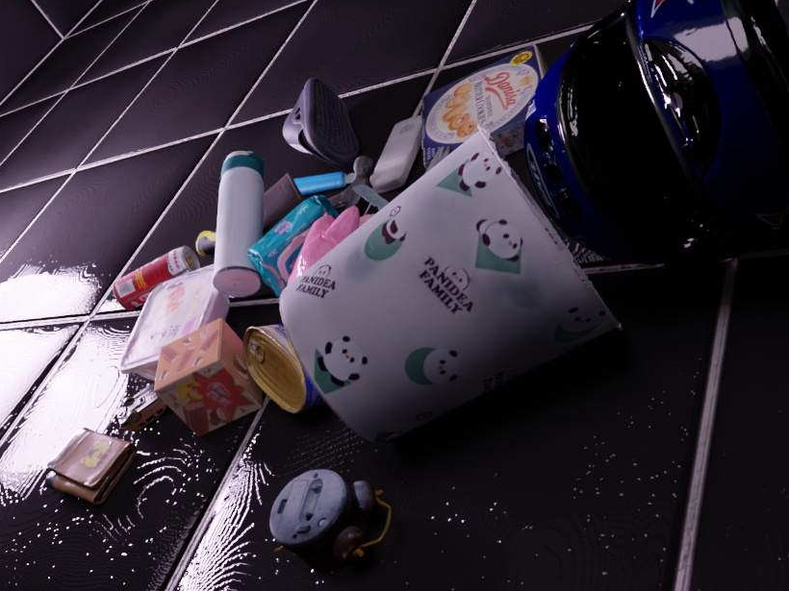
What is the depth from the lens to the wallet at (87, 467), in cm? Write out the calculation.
Edges: (110, 435), (69, 495)
Actual size across the line of sight: about 9.2 cm
Size in pixels = sqrt((110 - 69)^2 + (495 - 435)^2) = 73 px
Focal length: about 880 px
Distance from the camera = focal length * actual size / size in pixels = 880 * 9.2 / 73 = 110.9 cm
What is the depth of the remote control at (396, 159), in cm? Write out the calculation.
Edges: (415, 115), (382, 193)
Actual size across the line of sight: about 12.3 cm
Size in pixels = sqrt((415 - 382)^2 + (193 - 115)^2) = 85 px
Distance from the camera = focal length * actual size / size in pixels = 880 * 12.3 / 85 = 127.3 cm
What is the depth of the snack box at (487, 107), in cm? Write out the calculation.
Edges: (422, 133), (544, 76)
Actual size across the line of sight: about 18.4 cm
Size in pixels = sqrt((544 - 422)^2 + (133 - 76)^2) = 135 px
Distance from the camera = focal length * actual size / size in pixels = 880 * 18.4 / 135 = 119.9 cm
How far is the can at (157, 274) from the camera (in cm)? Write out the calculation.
Edges: (116, 301), (197, 254)
Actual size across the line of sight: about 14.5 cm
Size in pixels = sqrt((197 - 116)^2 + (301 - 254)^2) = 94 px
Distance from the camera = focal length * actual size / size in pixels = 880 * 14.5 / 94 = 135.7 cm
